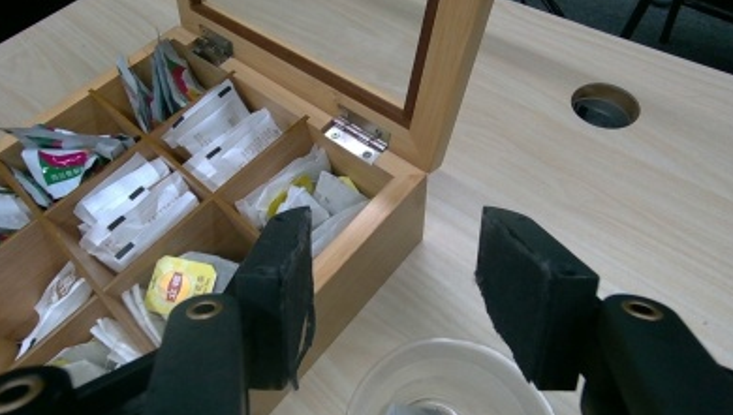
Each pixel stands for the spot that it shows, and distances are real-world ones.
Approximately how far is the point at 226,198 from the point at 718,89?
37.6cm

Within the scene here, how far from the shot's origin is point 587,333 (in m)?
0.073

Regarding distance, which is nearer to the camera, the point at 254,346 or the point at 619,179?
the point at 254,346

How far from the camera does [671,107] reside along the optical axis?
31.6cm

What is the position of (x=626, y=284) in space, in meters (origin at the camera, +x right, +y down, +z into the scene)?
(0.157, 0.046, 0.247)

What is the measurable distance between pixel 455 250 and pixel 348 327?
0.085 m

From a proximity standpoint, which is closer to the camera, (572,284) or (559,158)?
(572,284)

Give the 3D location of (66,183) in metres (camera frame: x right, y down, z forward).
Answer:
(-0.185, -0.015, 0.248)

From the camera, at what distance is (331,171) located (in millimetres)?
258

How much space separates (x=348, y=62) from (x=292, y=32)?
7.7 centimetres

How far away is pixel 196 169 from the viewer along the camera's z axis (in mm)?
242

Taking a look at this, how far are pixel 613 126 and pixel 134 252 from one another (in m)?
0.339

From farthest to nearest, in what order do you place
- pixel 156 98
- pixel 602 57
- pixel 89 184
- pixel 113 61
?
pixel 113 61 > pixel 602 57 > pixel 156 98 > pixel 89 184

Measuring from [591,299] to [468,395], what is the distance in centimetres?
9.6

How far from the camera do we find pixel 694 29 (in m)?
1.235

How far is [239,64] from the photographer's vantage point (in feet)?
0.881

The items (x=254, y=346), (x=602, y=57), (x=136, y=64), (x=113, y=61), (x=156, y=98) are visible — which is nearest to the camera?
(x=254, y=346)

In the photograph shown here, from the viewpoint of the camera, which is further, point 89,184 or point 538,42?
point 538,42

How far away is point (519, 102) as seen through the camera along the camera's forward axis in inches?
13.07

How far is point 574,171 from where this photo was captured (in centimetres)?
29.2

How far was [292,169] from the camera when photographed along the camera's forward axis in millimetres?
237

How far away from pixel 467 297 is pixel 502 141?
0.129 m

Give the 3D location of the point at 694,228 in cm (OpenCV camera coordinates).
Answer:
(20.9, 1.3, 26.2)
